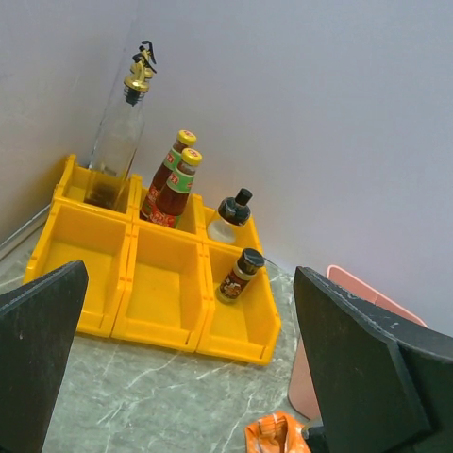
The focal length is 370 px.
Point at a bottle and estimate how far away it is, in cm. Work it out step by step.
Pixel: (171, 202)
Edge pixels: (166, 182), (189, 193)
Size in the image = √((189 − 166)² + (193 − 182)²) = 25 px
Real size ≈ 4.1 cm
Depth = focal length × real size / size in the image = 370 × 4.1 / 25 = 60.7 cm
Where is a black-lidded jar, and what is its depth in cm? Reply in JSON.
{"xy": [250, 261], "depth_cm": 59.1}
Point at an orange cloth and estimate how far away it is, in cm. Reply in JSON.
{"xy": [276, 433], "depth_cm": 46.8}
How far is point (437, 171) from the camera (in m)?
0.64
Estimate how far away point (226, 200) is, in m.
0.68
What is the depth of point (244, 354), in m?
0.54
